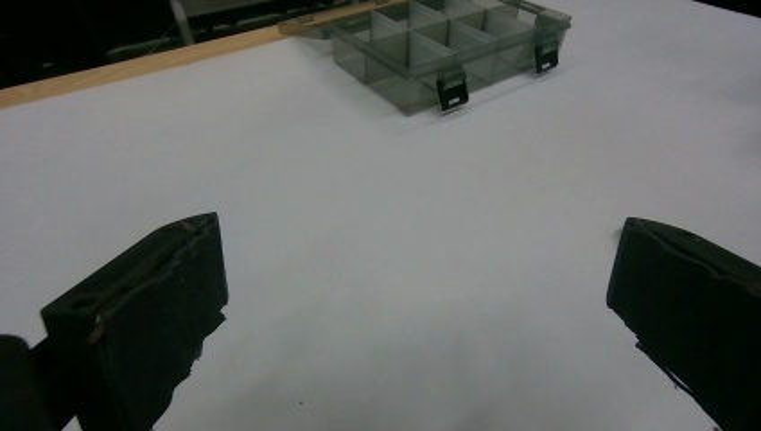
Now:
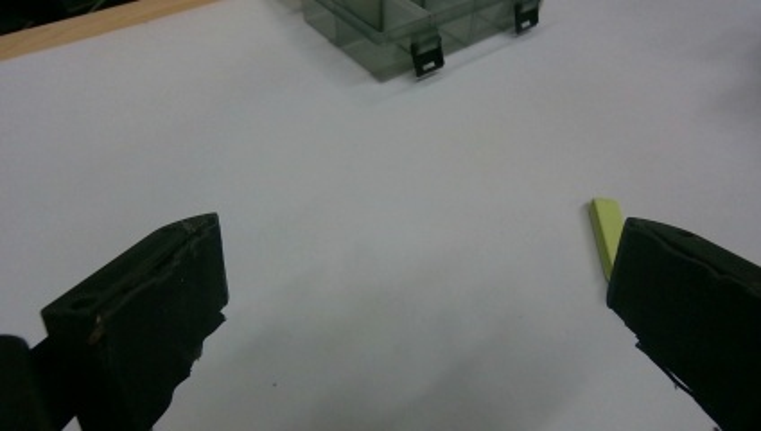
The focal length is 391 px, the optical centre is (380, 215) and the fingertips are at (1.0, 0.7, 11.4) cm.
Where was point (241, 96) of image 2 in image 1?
[272, 127]
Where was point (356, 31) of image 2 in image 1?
[385, 68]
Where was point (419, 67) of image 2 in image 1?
[444, 102]
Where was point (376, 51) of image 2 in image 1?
[403, 88]
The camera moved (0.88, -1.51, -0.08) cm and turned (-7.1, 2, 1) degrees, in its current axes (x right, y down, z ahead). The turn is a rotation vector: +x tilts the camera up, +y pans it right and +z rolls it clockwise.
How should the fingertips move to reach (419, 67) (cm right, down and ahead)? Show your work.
Match in image 1: (444, 102)
Lens distortion: small
Without the rotation = (444, 102) rotated by (7.1, -2, -1) degrees = (430, 47)
Shift in y = 47 - 67 = -20 px
Pixels from centre = 47 - 215 = -168 px
Depth = (focal length × move down - pixels from centre × move ahead) / shift = (391 × (-1.51) - (-168) × (-0.08)) / (-20) = (-590.41 - 13.44) / (-20) = -603.85 / (-20) = 30.2 cm
Right of the camera = (x - centre x) × depth / focal length = (419 - 380) × 30.2 / 391 = 3.0 cm
Down from the camera = (y - centre y) × depth / focal length = (67 - 215) × 30.2 / 391 = -11.4 cm
From the fingertips = (right, down, depth) - fingertips = (3.0, -11.4, 30.2) - (1.0, 0.7, 11.4) = (2.0, -12.1, 18.8) cm
Between the fingers? no
